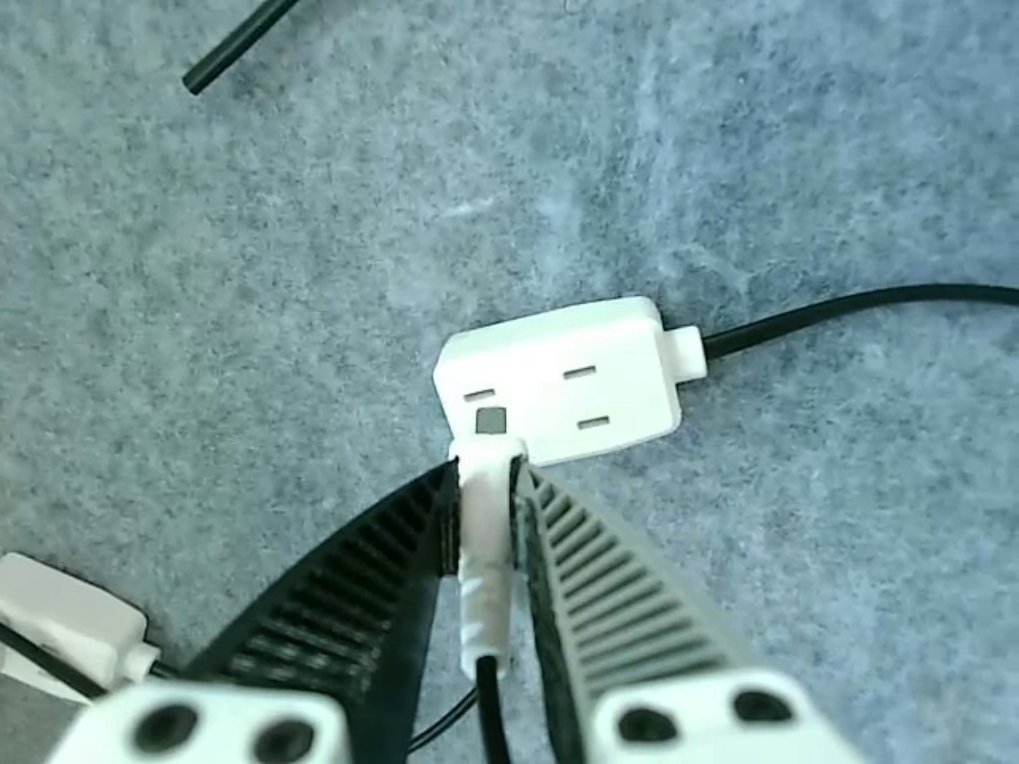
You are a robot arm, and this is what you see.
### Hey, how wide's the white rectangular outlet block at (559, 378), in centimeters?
3.3 centimeters

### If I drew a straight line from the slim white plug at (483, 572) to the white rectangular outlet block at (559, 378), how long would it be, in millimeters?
43 millimeters

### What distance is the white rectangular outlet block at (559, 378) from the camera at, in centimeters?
15.0 centimeters

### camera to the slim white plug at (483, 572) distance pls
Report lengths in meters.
0.130 meters

